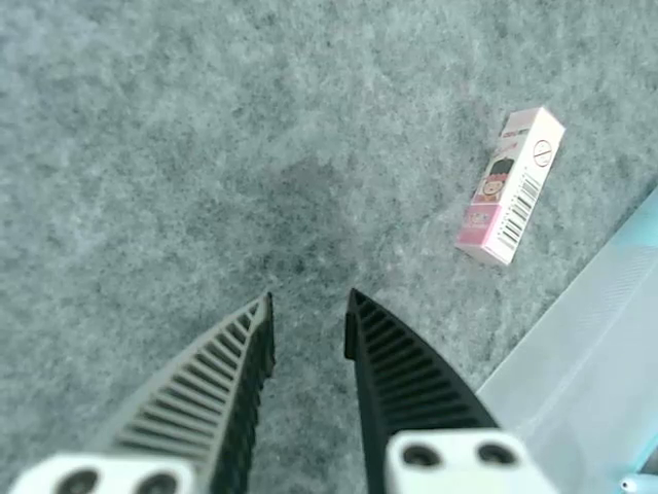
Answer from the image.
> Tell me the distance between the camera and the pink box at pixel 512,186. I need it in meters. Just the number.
0.199
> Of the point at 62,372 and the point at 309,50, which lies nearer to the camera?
point at 62,372
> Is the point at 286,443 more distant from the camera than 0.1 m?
Yes
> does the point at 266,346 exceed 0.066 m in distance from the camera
Yes
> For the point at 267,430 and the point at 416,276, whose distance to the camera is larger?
point at 416,276
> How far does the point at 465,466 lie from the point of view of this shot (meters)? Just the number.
0.074
